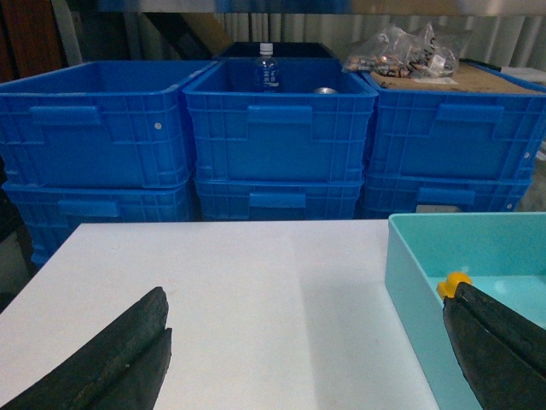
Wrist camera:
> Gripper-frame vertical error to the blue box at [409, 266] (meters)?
0.161m down
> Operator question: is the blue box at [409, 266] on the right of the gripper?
yes
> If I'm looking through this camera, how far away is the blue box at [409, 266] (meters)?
0.363m
